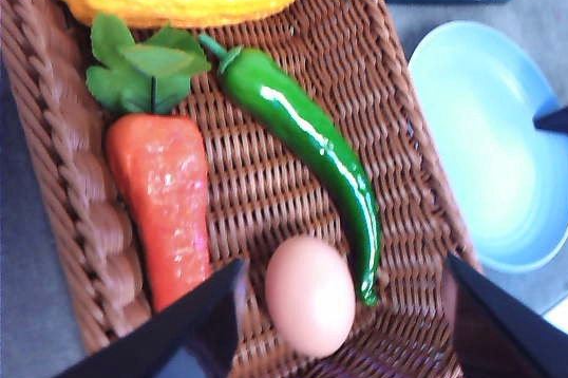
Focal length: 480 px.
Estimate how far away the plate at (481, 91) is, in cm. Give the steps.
Physical span: about 20.7 cm
Edge pixels: (458, 21), (547, 260)
Span in pixels = sqrt((547 - 458)^2 + (260 - 21)^2) = 255 px
Distance from the camera = focal length * physical span / span in pixels = 480 * 20.7 / 255 = 39.0 cm
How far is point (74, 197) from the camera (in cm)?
17.3
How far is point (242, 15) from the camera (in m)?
0.264
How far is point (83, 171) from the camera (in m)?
0.182
